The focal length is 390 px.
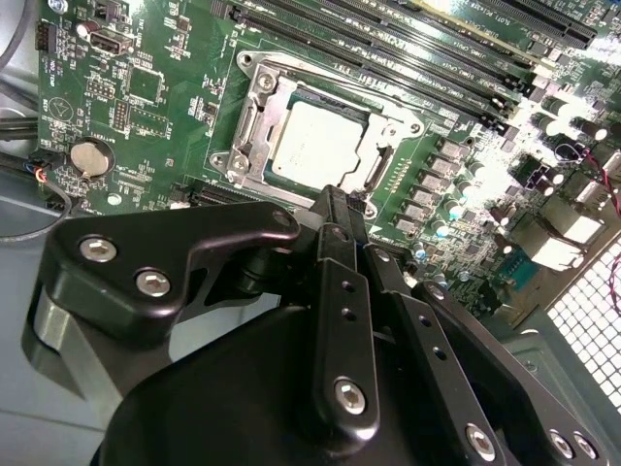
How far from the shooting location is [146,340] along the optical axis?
68 mm

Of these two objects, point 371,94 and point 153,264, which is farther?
point 371,94

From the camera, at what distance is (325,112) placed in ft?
0.637

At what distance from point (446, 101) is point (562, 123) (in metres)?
0.062

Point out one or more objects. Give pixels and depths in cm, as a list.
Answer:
- green motherboard [166,107]: 20.0 cm
- cpu cover [254,116]: 19.6 cm

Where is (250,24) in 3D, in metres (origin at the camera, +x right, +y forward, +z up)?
(-0.027, 0.177, 0.096)

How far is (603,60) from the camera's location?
0.188 meters

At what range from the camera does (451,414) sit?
0.225ft

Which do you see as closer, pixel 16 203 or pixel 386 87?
pixel 386 87

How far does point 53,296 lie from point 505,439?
9.9cm

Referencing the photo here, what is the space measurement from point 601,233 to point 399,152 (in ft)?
0.389

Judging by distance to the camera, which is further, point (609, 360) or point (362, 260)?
point (609, 360)

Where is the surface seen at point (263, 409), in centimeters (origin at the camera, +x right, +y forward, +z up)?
(-0.8, 6.3, -2.9)

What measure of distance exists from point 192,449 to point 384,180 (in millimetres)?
189

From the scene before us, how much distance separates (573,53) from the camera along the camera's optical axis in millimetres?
186

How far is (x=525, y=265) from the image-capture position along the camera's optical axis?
244 millimetres

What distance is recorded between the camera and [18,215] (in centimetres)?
21.6

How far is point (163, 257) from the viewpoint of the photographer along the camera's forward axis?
76 mm
